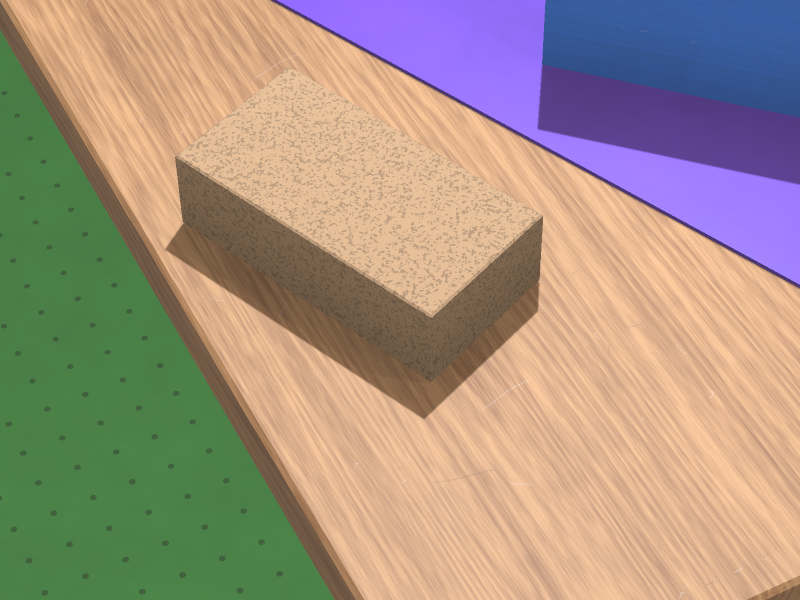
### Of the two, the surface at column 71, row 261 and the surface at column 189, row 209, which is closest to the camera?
The surface at column 189, row 209 is closer.

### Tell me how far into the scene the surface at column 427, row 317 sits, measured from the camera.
797mm, roughly.

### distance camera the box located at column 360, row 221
Somewhere near 826mm.

